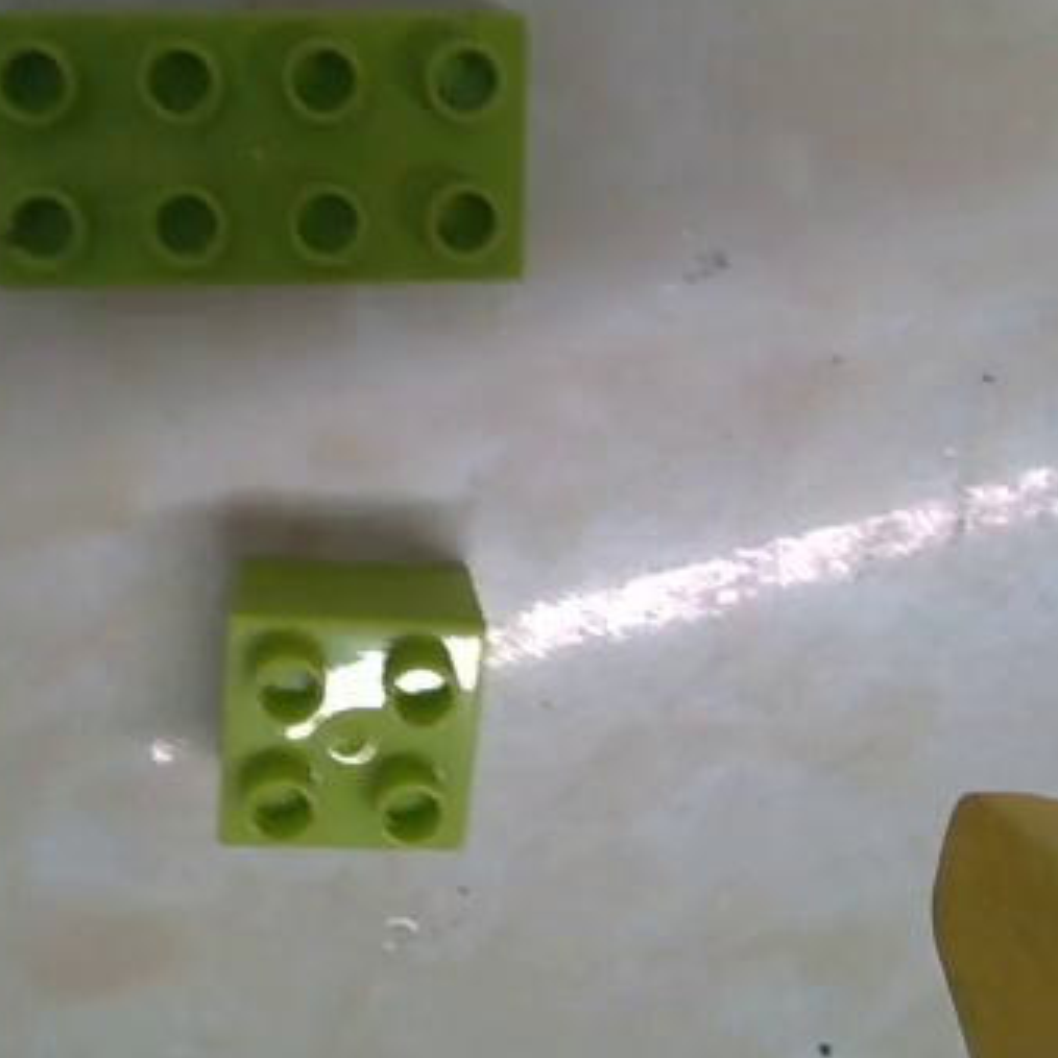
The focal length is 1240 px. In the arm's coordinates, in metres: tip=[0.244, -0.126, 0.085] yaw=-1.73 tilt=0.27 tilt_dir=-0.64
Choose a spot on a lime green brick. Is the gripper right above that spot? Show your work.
Lime green brick: at (161, 148)
Where the gripper would land: (378, 551)
Error right in the image ≈ -0.025 m
Error up in the image ≈ 0.051 m
Image right, in the arm's axes = (cos(yaw), sin(yaw)) = (cos(-1.73), sin(-1.73)) = (-0.159, -0.987)
Image up, in the arm's axes = (-sin(yaw), cos(yaw)) = (0.987, -0.159)
Move = error right * image right + error up * image up = -0.025 * (-0.159, -0.987) + 0.051 * (0.987, -0.159) = (0.054, 0.017) m
New position = tip + move = (0.244, -0.126) + (0.054, 0.017) = (0.298, -0.109) m
Distance to move = sqrt(0.054^2 + 0.017^2) = 0.057 m
Lined up (within 0.02 m)? 0.057 >= 0.02, so no
